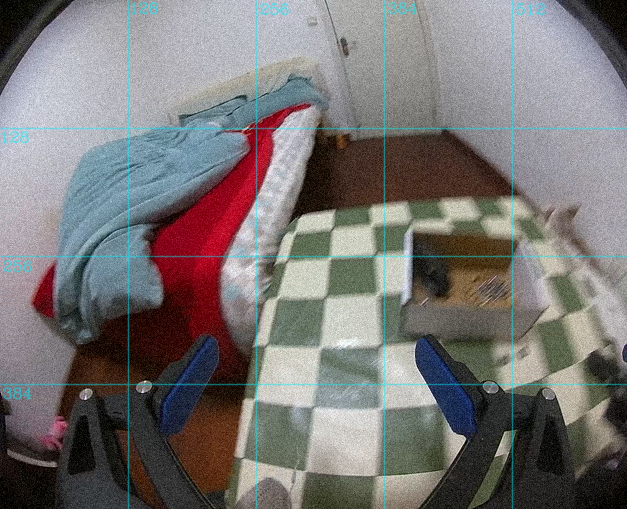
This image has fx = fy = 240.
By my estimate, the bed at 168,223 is 52.1 centimeters from the camera.
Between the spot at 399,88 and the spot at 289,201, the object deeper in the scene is the spot at 399,88.
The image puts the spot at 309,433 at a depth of 21.7 centimeters.
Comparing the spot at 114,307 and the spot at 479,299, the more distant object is the spot at 114,307.
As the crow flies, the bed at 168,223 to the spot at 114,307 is 26.4 centimeters.
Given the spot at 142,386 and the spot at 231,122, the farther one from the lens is the spot at 231,122.
